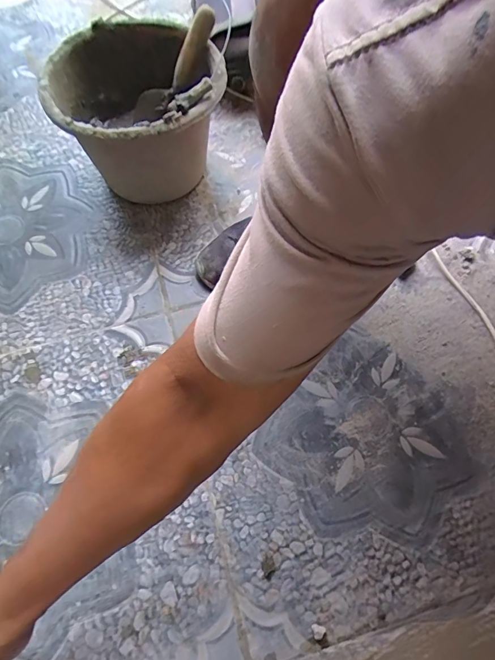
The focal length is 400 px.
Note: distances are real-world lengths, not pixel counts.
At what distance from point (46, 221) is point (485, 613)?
0.873 metres

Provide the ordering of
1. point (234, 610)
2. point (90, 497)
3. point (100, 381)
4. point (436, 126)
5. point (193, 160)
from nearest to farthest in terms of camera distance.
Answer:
point (436, 126) → point (90, 497) → point (234, 610) → point (100, 381) → point (193, 160)

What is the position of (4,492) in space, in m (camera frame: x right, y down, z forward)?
(-0.333, 0.223, 0.549)

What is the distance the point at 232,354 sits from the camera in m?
0.251

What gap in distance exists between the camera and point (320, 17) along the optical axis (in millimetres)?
183

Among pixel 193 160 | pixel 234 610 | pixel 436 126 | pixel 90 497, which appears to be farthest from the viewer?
pixel 193 160

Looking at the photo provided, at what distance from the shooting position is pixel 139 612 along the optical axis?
19.53 inches

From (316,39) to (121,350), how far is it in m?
0.539

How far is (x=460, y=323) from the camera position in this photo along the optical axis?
659 millimetres

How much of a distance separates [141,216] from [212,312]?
1.818ft

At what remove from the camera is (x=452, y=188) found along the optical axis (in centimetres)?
16.4

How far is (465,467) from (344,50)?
57.7cm

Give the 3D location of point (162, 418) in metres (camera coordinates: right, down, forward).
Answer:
(-0.062, 0.065, 0.296)

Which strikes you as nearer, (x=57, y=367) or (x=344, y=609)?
(x=344, y=609)

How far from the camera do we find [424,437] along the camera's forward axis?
58.4 cm

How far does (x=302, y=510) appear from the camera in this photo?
0.545 meters

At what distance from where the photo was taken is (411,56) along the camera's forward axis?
0.486 ft

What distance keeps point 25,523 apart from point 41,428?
4.89 inches

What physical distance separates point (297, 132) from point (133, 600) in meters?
0.557

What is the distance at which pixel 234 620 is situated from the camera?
0.493 meters

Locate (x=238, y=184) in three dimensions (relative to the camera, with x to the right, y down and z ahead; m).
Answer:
(-0.018, -0.287, 0.788)

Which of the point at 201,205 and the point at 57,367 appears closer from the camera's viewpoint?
the point at 57,367

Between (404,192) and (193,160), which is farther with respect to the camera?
(193,160)
